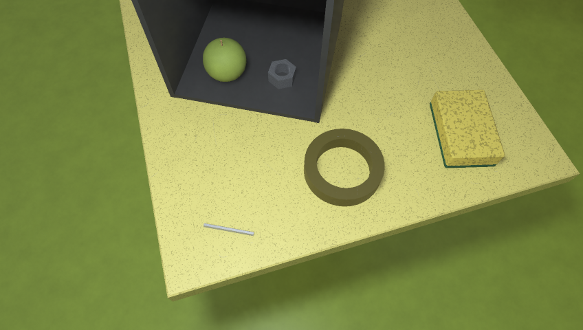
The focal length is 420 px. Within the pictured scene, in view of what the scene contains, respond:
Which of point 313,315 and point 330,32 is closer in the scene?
point 330,32

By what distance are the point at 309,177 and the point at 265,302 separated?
753 millimetres

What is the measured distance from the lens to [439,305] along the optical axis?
1198 mm

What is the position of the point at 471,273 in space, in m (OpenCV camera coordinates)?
(0.538, 0.323, 1.242)

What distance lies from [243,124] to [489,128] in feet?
1.152

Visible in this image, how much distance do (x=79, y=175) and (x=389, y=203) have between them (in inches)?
46.03

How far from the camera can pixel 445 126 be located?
0.585m

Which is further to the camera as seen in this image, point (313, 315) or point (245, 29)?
point (313, 315)

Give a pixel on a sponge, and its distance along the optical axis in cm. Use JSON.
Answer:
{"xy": [465, 129], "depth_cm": 58.2}

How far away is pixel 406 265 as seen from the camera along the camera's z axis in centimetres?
125.2

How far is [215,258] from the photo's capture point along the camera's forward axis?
52.6cm

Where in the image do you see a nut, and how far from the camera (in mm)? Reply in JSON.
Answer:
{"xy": [282, 68], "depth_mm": 650}

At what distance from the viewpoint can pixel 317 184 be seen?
1.803 ft

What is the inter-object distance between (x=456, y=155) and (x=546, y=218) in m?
0.981

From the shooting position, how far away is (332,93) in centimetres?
64.9

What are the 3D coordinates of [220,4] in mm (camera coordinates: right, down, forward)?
(-124, -280, 727)

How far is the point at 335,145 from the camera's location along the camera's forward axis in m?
0.597

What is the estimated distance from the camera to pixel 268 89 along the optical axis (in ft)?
2.107

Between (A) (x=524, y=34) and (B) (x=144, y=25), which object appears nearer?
(B) (x=144, y=25)
